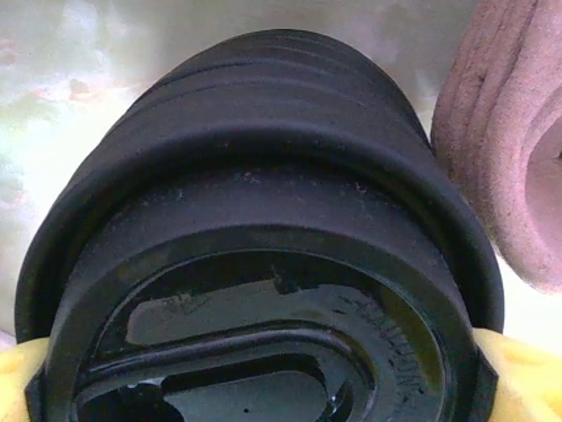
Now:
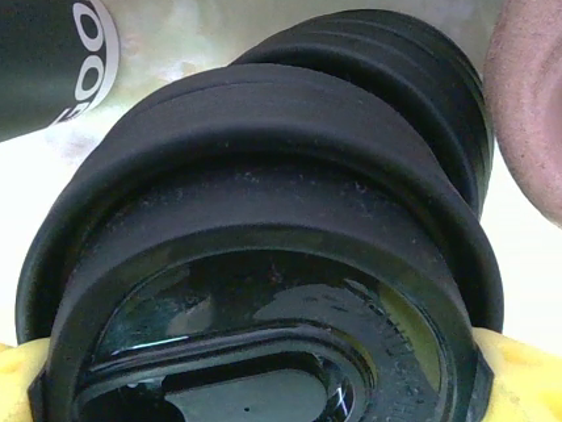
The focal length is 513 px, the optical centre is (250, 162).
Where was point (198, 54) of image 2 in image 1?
[93, 72]
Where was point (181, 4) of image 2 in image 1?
[76, 11]
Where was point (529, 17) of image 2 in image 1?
[530, 72]
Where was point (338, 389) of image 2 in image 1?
moved
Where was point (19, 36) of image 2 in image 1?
out of view
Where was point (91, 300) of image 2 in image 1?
on the gripper
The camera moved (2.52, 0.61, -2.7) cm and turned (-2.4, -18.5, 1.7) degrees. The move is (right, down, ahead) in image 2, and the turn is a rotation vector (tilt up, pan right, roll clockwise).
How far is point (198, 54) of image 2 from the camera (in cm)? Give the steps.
In image 1: (93, 72)
Lens distortion: small
Corrected for the turn = (93, 72) rotated by (2.4, 18.5, -1.7) degrees = (260, 56)
Parallax in x = 260 - 198 = 62 px
Pixels from centre = 260 - 250 = 10 px
Depth = (focal length × move right - pixels from centre × move ahead) / parallax = (513 × 2.52 - 10 × (-2.7)) / 62 = (1292.76 - (-27)) / 62 = 1319.76 / 62 = 21.3 cm
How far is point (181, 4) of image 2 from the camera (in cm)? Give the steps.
In image 1: (76, 11)
Lens distortion: small
Corrected for the turn = (76, 11) rotated by (2.4, 18.5, -1.7) degrees = (242, -1)
Parallax in x = 242 - 181 = 61 px
Pixels from centre = 242 - 250 = -8 px
Depth = (focal length × move right - pixels from centre × move ahead) / parallax = (513 × 2.52 - (-8) × (-2.7)) / 61 = (1292.76 - 21.6) / 61 = 1271.16 / 61 = 20.8 cm
